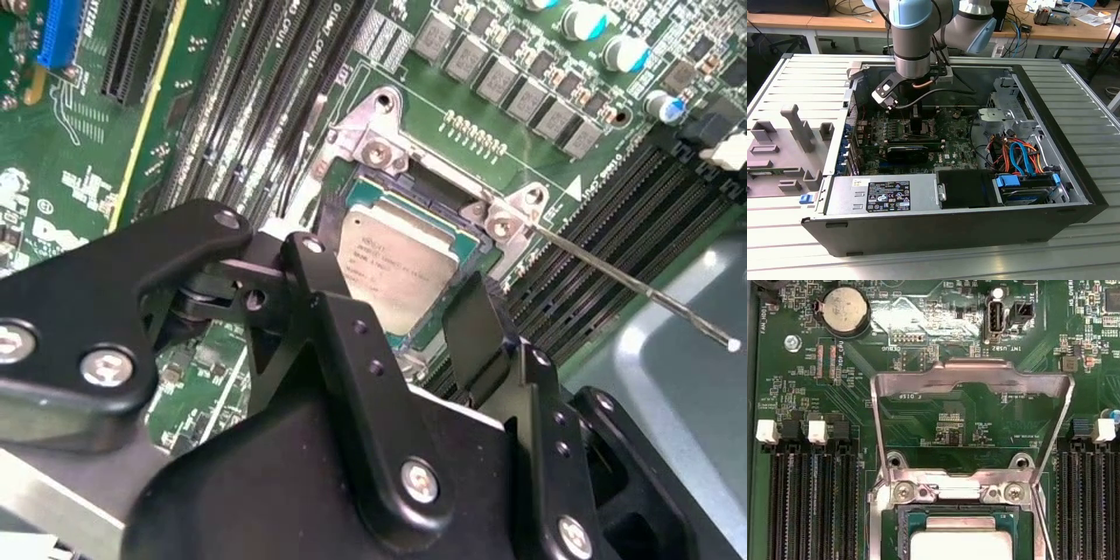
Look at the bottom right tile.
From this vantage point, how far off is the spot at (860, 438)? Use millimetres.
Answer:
Around 166 millimetres.
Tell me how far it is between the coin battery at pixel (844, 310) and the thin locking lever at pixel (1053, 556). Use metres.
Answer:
They're about 0.135 metres apart.
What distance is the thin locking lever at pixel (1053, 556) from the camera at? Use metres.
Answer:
About 0.151 metres from the camera.
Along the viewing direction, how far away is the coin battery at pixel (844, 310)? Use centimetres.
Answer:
16.4 centimetres from the camera.
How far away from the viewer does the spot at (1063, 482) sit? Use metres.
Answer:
About 0.162 metres.
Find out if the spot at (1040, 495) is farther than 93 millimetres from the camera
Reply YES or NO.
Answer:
YES
